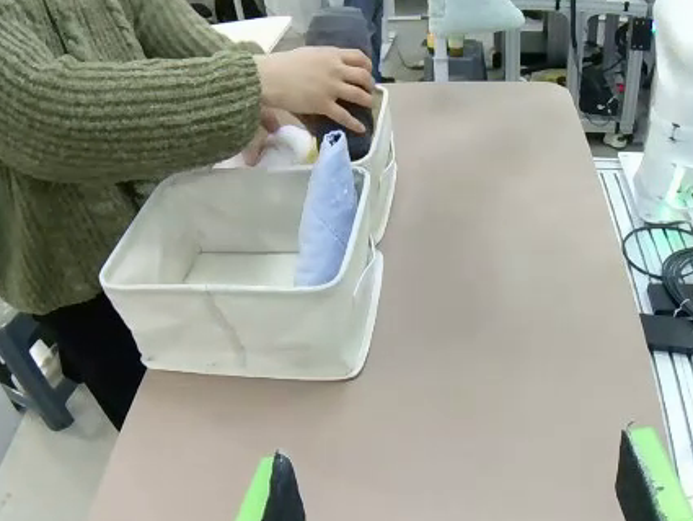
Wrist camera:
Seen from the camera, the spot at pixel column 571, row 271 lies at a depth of 73 cm.
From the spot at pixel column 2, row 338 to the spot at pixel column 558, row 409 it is 157 cm.
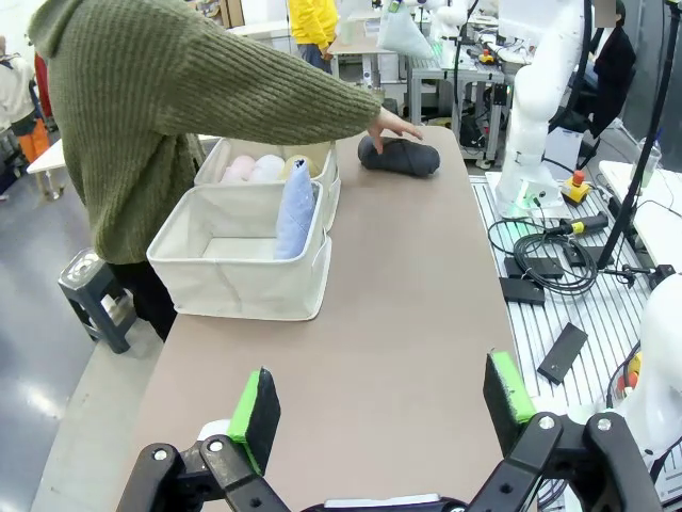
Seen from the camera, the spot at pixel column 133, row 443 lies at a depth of 49 cm.
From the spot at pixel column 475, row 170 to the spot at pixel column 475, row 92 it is 78 cm.
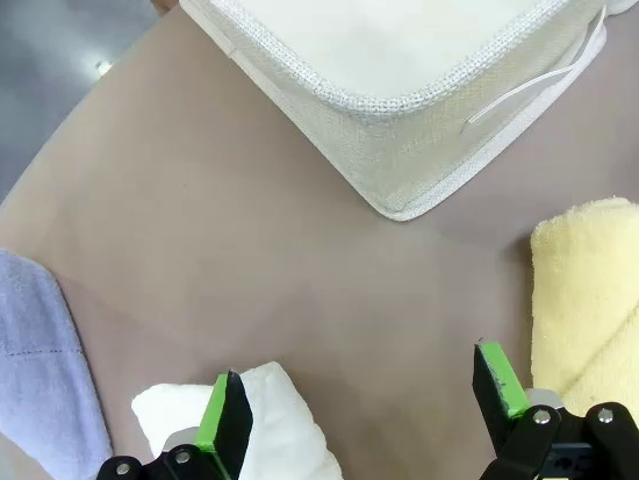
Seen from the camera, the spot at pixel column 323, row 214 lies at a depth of 26 cm.
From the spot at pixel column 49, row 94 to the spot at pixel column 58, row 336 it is 175 cm.
